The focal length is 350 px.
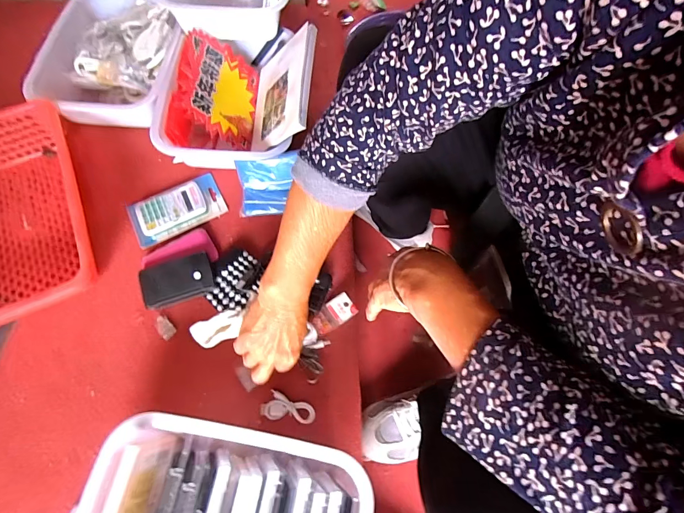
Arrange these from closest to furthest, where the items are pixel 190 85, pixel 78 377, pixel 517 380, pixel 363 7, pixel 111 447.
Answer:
pixel 517 380
pixel 111 447
pixel 78 377
pixel 190 85
pixel 363 7

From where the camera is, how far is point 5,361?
1.554 ft

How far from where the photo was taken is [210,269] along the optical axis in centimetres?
50.7

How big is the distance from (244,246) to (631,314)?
47.1 centimetres

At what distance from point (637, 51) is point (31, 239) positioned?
2.345ft

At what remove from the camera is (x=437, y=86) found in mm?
227

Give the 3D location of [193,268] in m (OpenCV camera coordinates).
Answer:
(-0.214, 0.017, 0.509)

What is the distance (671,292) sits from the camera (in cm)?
18.6

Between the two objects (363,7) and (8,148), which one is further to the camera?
(363,7)

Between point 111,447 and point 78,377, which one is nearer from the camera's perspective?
point 111,447

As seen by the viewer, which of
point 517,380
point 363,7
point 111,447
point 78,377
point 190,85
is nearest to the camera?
point 517,380

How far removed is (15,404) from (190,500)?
284 mm

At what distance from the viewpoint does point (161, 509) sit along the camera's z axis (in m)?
0.38

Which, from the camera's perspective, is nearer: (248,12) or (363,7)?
(248,12)

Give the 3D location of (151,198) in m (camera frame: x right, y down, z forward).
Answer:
(-0.299, -0.092, 0.552)

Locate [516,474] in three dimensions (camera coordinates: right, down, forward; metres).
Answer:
(0.110, 0.137, 0.231)

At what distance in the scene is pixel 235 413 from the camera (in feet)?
1.53

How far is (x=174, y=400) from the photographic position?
1.541ft

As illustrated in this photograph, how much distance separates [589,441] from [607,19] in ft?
0.71

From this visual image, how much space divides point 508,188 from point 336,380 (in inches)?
13.62

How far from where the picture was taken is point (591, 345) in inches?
9.09

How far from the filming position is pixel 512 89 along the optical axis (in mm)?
228

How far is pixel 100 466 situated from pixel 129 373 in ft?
0.41
